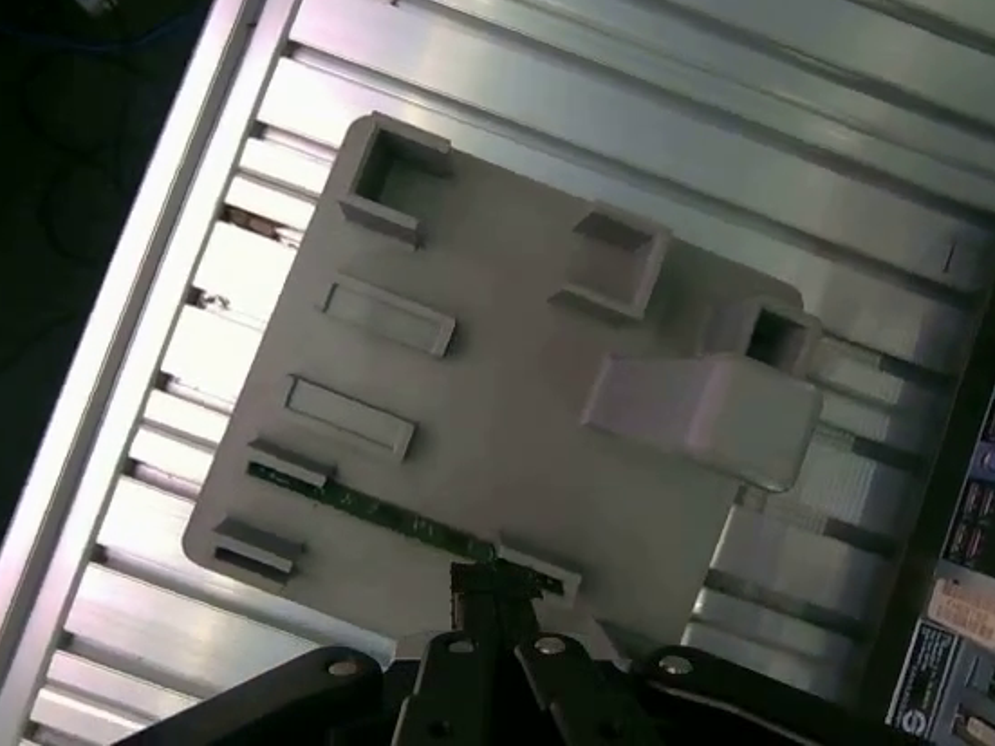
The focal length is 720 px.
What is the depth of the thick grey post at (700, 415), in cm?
17.7
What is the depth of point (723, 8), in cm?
32.9
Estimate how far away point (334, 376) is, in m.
0.31
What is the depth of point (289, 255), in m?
0.32
